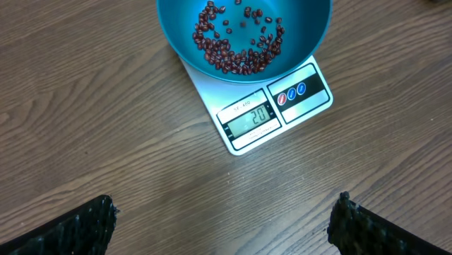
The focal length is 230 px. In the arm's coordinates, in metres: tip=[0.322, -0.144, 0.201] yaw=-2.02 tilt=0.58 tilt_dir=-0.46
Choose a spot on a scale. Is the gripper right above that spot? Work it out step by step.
Scale: at (243, 144)
Spot straight below the gripper: (224, 173)
Error right in the picture: about 0.023 m
Error up in the picture: about 0.037 m
Picture right, in the arm's axes = (cos(yaw), sin(yaw)) = (cos(-2.02), sin(-2.02)) = (-0.434, -0.901)
Picture up, in the arm's axes = (-sin(yaw), cos(yaw)) = (0.901, -0.434)
Move = error right * picture right + error up * picture up = 0.023 * (-0.434, -0.901) + 0.037 * (0.901, -0.434) = (0.023, -0.037) m
New position = tip + move = (0.322, -0.144) + (0.023, -0.037) = (0.345, -0.181) m
Distance to move = sqrt(0.023^2 + (-0.037)^2) = 0.044 m
Lined up (within 0.02 m)? 0.044 >= 0.02, so no
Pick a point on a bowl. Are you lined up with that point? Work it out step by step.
Bowl: at (176, 28)
Spot straight below the gripper: (224, 173)
Error right in the picture: about -0.055 m
Error up in the picture: about 0.159 m
Picture right, in the arm's axes = (cos(yaw), sin(yaw)) = (cos(-2.02), sin(-2.02)) = (-0.434, -0.901)
Picture up, in the arm's axes = (-sin(yaw), cos(yaw)) = (0.901, -0.434)
Move = error right * picture right + error up * picture up = -0.055 * (-0.434, -0.901) + 0.159 * (0.901, -0.434) = (0.167, -0.019) m
New position = tip + move = (0.322, -0.144) + (0.167, -0.019) = (0.489, -0.163) m
Distance to move = sqrt(0.167^2 + (-0.019)^2) = 0.168 m
Lined up (within 0.02 m)? 0.168 >= 0.02, so no
